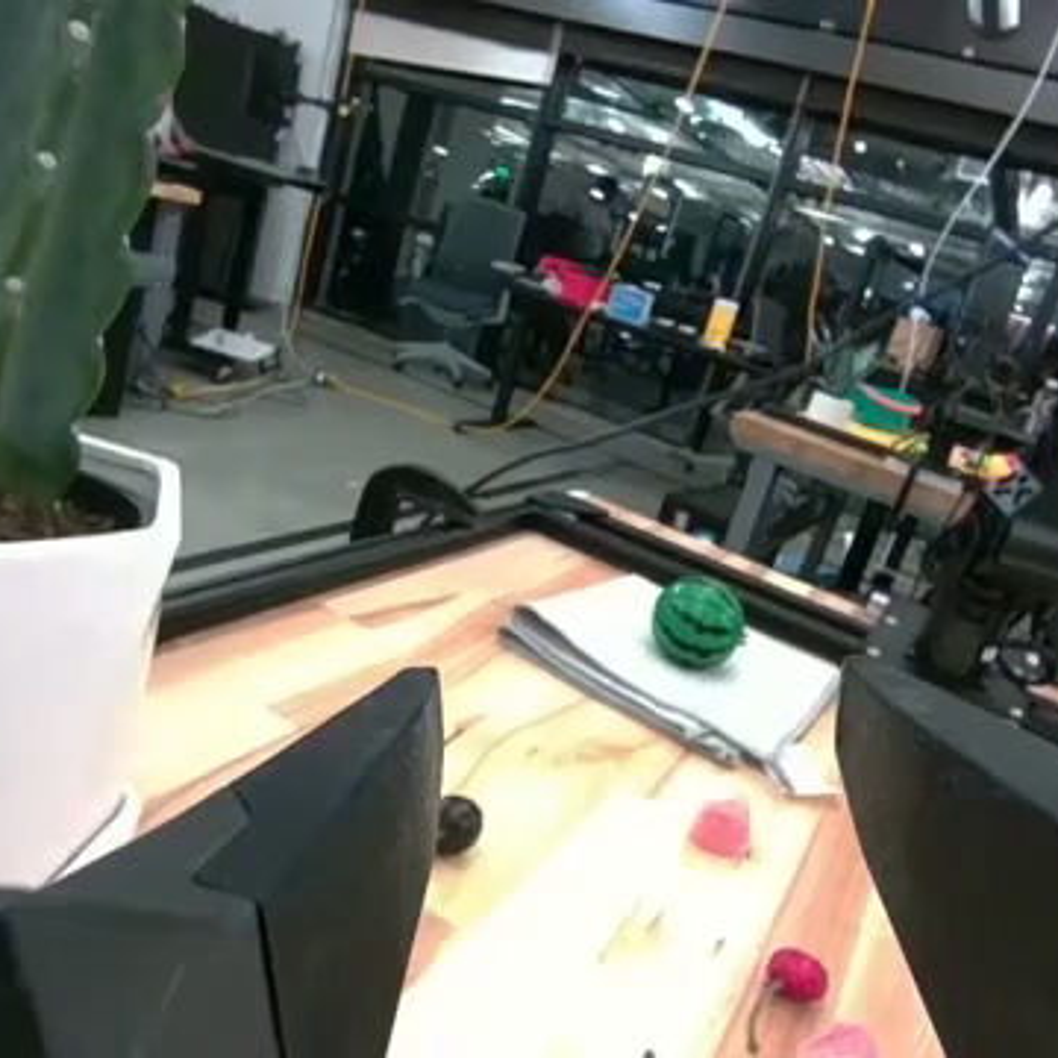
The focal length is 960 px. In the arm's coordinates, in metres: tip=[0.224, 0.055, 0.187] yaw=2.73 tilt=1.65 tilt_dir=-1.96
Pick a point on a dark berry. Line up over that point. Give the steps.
Dark berry: at (462, 821)
Spot straight below the gripper: below the image
Gap right in the image ≈ 0.009 m
Gap up in the image ≈ 0.246 m
Image right, in the arm's axes = (cos(yaw), sin(yaw)) = (cos(2.73), sin(2.73)) = (-0.916, 0.400)
Image up, in the arm's axes = (-sin(yaw), cos(yaw)) = (-0.400, -0.916)
Move = gap right · image right + gap up · image up = 0.009 · (-0.916, 0.400) + 0.246 · (-0.400, -0.916) = (-0.107, -0.222) m
Goal = tip + move = (0.224, 0.055) + (-0.107, -0.222) = (0.117, -0.167) m
Length of the move = √((-0.107)² + (-0.222)²) = 0.246 m
Lined up before moving (within 0.02 m)? 0.246 ≥ 0.02, so no
